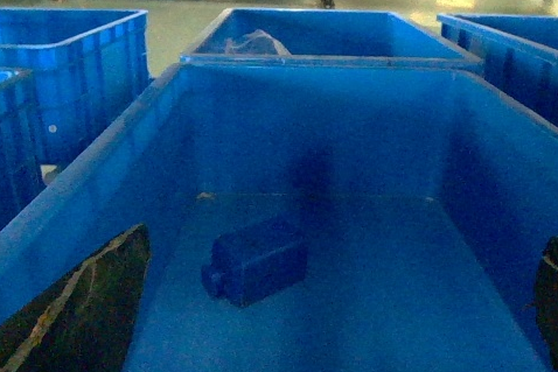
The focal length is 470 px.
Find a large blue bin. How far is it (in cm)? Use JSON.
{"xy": [390, 40], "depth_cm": 93.0}
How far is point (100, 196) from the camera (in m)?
0.268
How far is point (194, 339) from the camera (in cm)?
35.7
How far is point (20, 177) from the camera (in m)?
0.444
